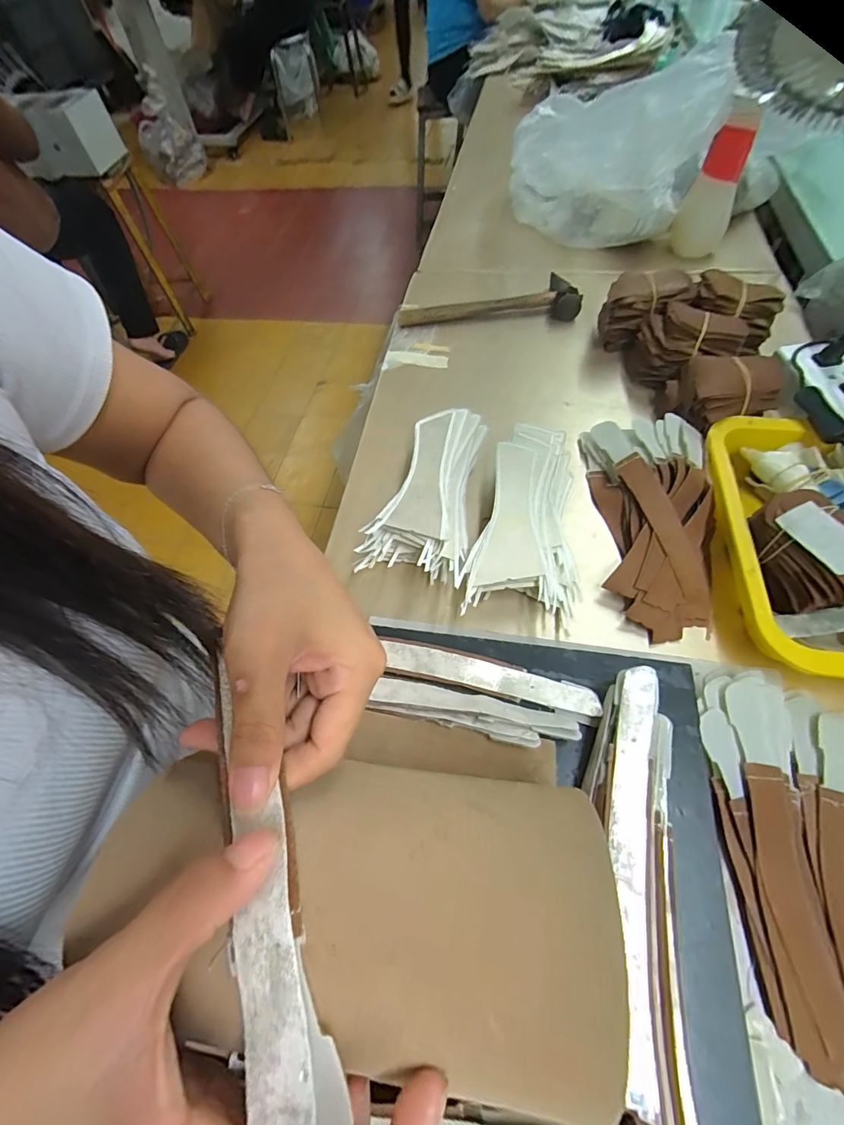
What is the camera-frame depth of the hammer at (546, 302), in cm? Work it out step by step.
Opposite edges: (398, 310), (582, 304)
Actual size parallel to the image plane ≈ 25.8 cm
Size in the image = √((582 - 398)² + (310 - 304)²) = 184 px
Focal length ≈ 440 px
Depth = focal length · actual size / size in the image = 440 · 25.8 / 184 = 61.7 cm
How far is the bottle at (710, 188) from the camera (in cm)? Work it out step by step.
Opposite edges: (758, 104), (683, 258)
Actual size parallel to the image plane ≈ 24.8 cm
Size in the image = √((758 - 683)² + (258 - 104)²) = 171 px
Depth = focal length · actual size / size in the image = 440 · 24.8 / 171 = 63.8 cm
